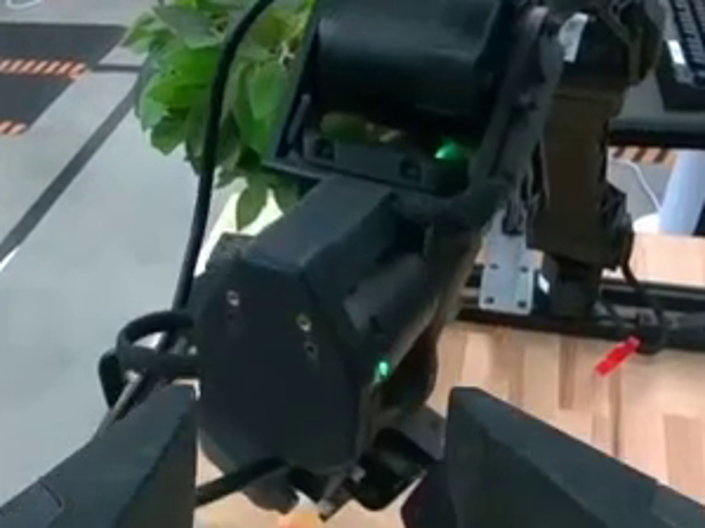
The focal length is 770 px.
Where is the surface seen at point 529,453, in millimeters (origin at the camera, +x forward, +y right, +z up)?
(84, 19, -20)

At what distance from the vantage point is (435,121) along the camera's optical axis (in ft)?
0.83

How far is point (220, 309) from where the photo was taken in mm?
227

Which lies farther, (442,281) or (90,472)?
(442,281)

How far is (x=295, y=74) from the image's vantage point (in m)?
0.27

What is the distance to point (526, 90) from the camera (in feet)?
0.80

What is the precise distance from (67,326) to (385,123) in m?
1.97

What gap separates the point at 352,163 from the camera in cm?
25.6

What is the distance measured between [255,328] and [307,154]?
0.232ft

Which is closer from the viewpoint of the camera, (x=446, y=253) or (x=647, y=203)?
(x=446, y=253)

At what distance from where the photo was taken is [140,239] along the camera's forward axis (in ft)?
7.67

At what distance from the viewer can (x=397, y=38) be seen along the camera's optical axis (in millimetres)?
246

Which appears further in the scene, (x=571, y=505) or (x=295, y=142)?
(x=295, y=142)

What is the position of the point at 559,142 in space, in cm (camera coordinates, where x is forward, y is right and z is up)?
(55.1, 14.0, 8.3)

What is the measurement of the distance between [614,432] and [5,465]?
146.7 centimetres

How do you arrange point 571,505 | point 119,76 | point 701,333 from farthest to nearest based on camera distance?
point 119,76 > point 701,333 > point 571,505

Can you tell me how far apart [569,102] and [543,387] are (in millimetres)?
321

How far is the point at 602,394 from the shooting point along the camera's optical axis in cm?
72.7

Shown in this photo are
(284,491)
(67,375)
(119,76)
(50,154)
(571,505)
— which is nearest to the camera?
(571,505)

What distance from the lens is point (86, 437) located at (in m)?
1.75

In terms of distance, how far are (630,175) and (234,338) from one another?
2461 mm

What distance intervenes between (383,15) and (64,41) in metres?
3.69

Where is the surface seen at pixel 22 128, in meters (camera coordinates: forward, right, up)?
(2.898, -1.308, 0.539)
